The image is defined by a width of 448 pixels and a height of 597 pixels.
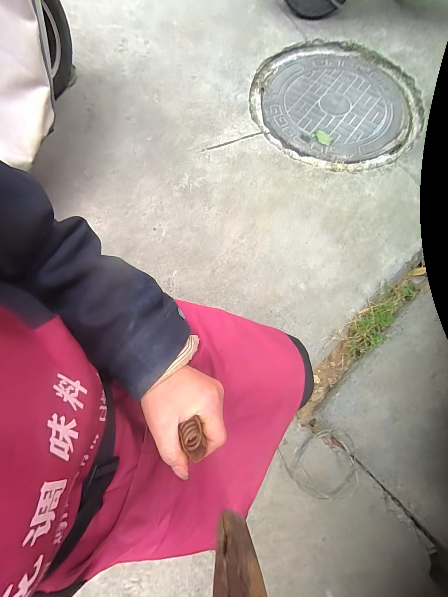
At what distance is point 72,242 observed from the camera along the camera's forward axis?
292 mm

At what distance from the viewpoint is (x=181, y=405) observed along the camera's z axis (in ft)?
0.853

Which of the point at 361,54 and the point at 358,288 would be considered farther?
the point at 361,54

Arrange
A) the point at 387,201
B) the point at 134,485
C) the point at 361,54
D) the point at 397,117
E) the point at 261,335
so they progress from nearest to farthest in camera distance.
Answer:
the point at 134,485, the point at 261,335, the point at 387,201, the point at 397,117, the point at 361,54

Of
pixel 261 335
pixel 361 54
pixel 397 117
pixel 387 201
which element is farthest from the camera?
pixel 361 54

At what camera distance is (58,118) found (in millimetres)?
965

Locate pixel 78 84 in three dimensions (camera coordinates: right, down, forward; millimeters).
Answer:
(-588, -863, 1025)

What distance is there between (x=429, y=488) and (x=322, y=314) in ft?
1.650

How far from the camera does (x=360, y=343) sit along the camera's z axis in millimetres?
762

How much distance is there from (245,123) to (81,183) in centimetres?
66.5

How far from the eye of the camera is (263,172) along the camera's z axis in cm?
93.3

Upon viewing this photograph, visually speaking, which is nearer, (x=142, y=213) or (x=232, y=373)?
(x=232, y=373)

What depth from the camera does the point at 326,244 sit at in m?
0.859

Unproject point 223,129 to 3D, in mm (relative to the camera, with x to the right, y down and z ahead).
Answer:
(-1, -663, 996)

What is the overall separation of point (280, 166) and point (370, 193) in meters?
0.343

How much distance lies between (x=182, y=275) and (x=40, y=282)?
1.869 feet

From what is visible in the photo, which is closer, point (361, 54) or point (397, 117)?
point (397, 117)

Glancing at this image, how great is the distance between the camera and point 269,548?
2.036ft

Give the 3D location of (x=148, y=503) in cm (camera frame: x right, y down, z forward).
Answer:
(-10.7, 29.0, 36.0)

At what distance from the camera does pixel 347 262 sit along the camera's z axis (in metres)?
0.838

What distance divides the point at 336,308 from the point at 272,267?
236 mm

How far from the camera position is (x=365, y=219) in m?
0.893

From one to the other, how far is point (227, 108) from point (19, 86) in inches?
27.86
